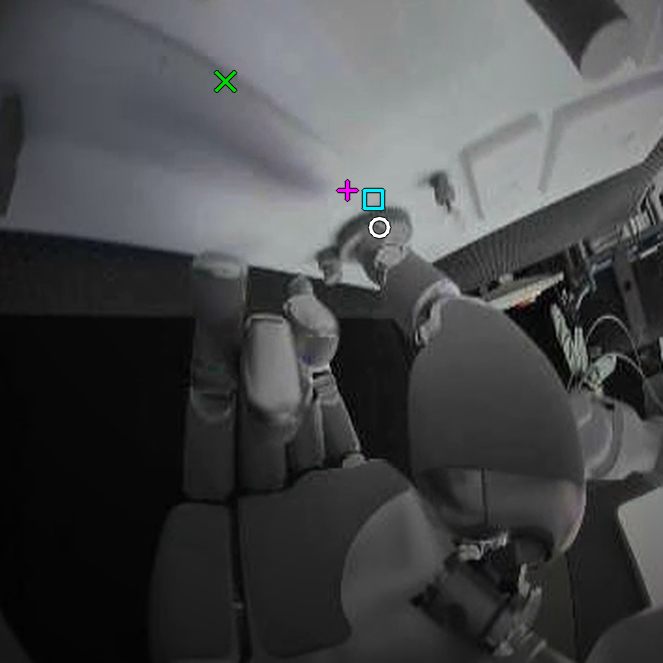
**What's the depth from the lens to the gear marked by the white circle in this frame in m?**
0.166m

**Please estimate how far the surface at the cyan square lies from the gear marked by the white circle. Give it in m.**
0.018m

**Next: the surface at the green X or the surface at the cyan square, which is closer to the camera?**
The surface at the green X

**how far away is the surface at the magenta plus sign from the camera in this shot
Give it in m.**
0.138m

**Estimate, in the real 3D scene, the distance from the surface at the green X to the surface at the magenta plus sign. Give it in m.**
0.087m

